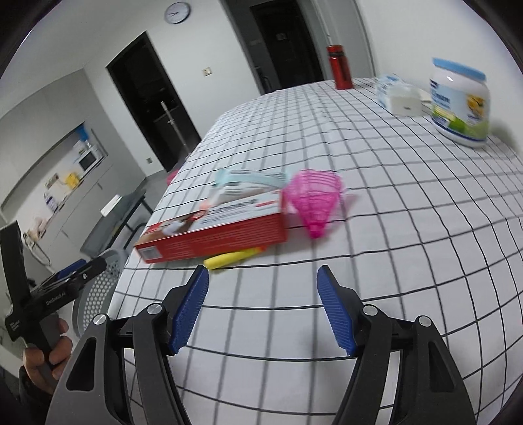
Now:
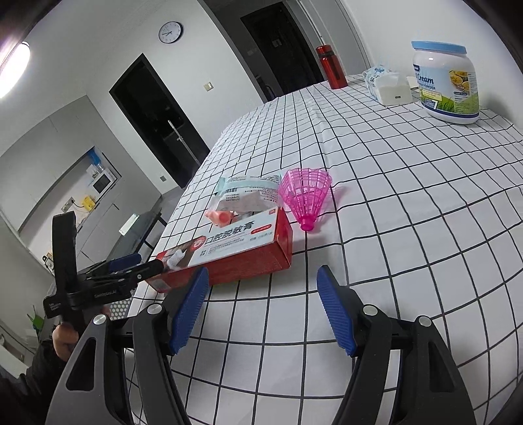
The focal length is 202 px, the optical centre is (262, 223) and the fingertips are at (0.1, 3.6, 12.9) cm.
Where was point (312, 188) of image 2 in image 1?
[321, 192]
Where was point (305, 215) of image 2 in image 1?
[314, 221]
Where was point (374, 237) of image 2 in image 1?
[385, 253]
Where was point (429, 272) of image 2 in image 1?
[436, 293]
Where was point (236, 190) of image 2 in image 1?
[237, 184]
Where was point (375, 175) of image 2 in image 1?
[386, 187]
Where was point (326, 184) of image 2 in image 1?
[335, 189]
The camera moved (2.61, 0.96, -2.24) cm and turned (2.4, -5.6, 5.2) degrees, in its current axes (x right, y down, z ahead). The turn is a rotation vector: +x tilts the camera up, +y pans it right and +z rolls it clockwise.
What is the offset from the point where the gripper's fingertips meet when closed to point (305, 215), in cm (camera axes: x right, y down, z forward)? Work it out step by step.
In image 1: (314, 221)
Lens distortion: small
Without the rotation = (314, 221) rotated by (-2.4, 5.6, -5.2) degrees = (336, 224)
Disparity in x = 336 - 305 = 31 px
Pixels from centre = 336 - 262 = 74 px
Depth = (focal length × move right - pixels from centre × move ahead) / disparity = (202 × 2.61 - 74 × (-2.24)) / 31 = (527.22 - (-165.76)) / 31 = 692.98 / 31 = 22.4 cm
Right of the camera = (x - centre x) × depth / focal length = (305 - 262) × 22.4 / 202 = 4.8 cm
Down from the camera = (y - centre y) × depth / focal length = (215 - 223) × 22.4 / 202 = -0.9 cm
Offset = (right, down, depth) - fingertips = (4.8, -0.9, 22.4) - (0.1, 3.6, 12.9) = (4.7, -4.5, 9.5) cm
Between the fingers? no
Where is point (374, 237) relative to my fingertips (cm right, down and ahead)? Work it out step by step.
In image 1: (385, 253)
Lens distortion: too large to triangulate
Depth by eye ≈ 17.4 cm
Right of the camera ≈ 10.9 cm
Down from the camera ≈ 1.4 cm
Offset = (right, down, depth) - fingertips = (10.9, 1.4, 17.4) - (0.1, 3.6, 12.9) = (10.8, -2.2, 4.5) cm
Between the fingers? no
